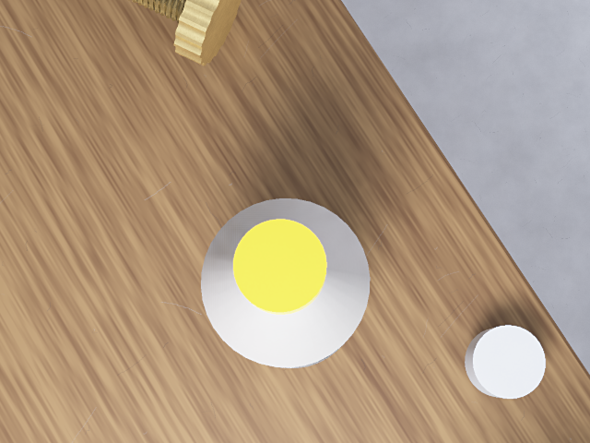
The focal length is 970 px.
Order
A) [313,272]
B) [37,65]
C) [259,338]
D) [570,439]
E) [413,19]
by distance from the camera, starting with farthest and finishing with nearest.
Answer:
[413,19], [37,65], [570,439], [259,338], [313,272]

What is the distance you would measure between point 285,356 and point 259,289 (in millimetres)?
54

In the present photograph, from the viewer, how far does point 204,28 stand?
0.472 metres

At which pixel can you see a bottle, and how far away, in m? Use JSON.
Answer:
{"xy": [285, 282], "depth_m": 0.310}

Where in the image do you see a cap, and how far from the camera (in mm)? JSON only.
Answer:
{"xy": [505, 362], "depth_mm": 463}

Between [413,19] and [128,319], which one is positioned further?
[413,19]

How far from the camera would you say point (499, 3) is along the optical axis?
121.2 centimetres

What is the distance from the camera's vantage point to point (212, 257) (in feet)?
1.185

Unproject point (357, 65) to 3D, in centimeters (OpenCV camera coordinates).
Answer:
(3.3, -8.2, 51.4)

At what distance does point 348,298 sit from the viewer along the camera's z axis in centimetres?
35.0

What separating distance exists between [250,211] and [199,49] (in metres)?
0.145

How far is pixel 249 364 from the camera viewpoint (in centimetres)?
49.1

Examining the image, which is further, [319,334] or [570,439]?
[570,439]

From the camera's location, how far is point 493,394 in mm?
461

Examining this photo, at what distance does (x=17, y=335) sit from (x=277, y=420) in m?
0.139

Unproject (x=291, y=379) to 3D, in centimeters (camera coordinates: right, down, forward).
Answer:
(-0.2, 8.0, 49.0)

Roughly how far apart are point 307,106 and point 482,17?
0.760 metres

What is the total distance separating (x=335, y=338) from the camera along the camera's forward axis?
0.356 metres

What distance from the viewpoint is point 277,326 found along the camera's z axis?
1.106 feet
